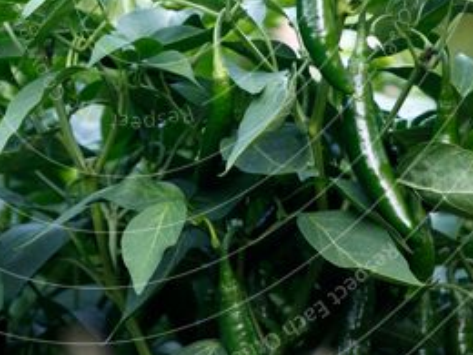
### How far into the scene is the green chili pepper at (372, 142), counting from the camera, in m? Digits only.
1.23

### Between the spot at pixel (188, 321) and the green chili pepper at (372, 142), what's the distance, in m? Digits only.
0.18

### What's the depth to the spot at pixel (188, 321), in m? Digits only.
1.33

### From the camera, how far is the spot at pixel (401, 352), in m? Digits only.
1.30

